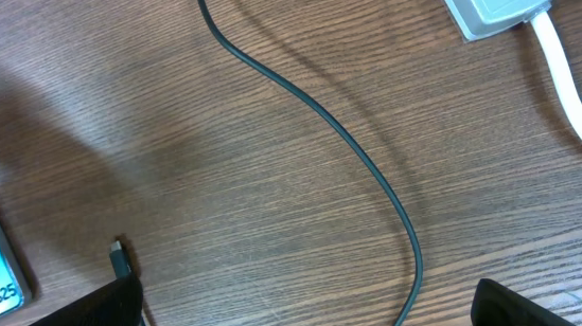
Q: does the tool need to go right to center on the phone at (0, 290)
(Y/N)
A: N
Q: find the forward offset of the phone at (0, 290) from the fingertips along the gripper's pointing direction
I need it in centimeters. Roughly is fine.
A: 10
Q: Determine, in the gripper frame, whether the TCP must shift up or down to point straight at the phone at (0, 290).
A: down
